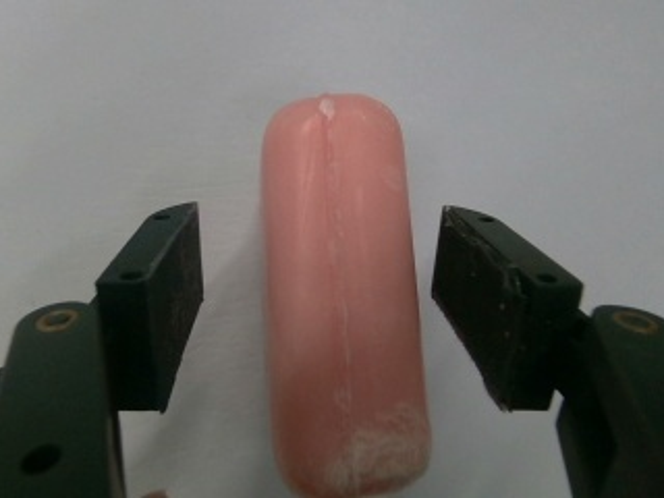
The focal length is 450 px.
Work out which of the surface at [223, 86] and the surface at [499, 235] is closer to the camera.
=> surface at [499, 235]
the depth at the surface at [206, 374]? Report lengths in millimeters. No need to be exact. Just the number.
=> 126
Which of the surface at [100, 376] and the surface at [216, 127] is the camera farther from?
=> surface at [216, 127]
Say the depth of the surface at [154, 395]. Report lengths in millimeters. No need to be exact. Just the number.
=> 76
